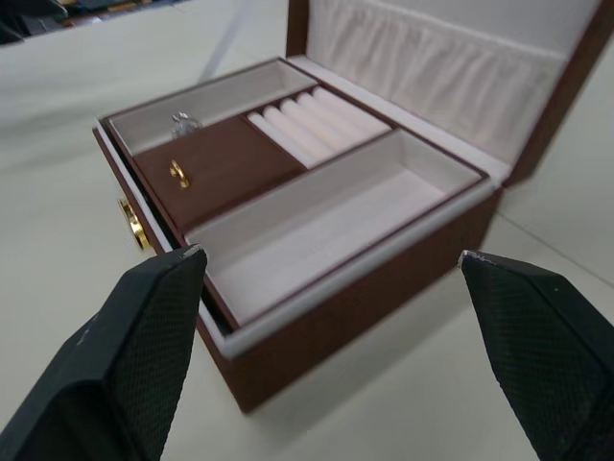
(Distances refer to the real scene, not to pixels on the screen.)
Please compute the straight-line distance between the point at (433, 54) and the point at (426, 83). 0.017 metres
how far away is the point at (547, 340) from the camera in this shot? 0.069 metres
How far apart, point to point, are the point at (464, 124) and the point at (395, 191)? 0.063 metres
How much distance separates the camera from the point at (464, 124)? 0.227 metres
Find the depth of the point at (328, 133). 0.240 metres
